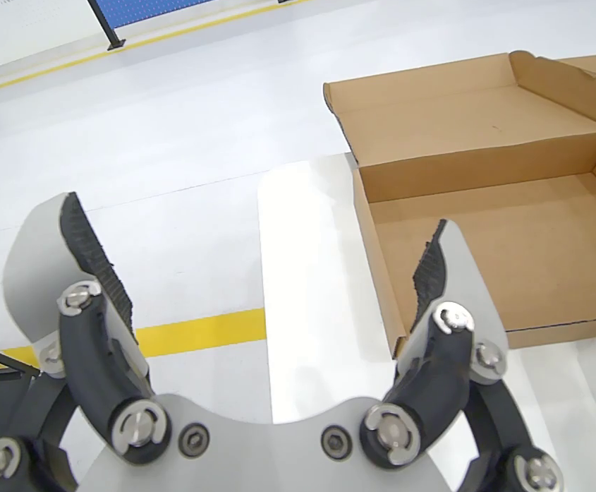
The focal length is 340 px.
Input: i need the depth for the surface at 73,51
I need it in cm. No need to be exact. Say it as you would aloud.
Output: two hundred thirty-six centimetres
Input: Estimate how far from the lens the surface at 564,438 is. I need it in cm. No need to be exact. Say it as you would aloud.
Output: thirty-one centimetres
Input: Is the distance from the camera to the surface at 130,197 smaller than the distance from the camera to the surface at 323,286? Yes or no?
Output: no
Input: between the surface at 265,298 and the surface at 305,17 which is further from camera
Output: the surface at 305,17
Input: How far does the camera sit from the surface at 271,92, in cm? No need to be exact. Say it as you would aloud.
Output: one hundred sixty-nine centimetres
